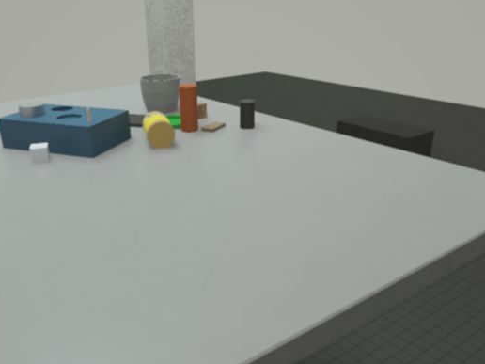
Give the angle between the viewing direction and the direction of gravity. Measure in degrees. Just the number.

69

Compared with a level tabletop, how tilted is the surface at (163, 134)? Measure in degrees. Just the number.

90

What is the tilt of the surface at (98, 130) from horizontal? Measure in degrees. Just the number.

90

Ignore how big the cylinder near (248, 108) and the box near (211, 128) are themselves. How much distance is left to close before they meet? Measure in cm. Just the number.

3

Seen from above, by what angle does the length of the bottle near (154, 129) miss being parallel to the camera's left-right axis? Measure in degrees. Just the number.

73

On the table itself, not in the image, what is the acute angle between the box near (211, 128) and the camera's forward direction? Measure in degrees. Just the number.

27

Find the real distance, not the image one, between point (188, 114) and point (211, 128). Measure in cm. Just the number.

5

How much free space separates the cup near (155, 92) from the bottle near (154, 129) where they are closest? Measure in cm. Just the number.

14

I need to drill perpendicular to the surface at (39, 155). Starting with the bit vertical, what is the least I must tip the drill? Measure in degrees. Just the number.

90

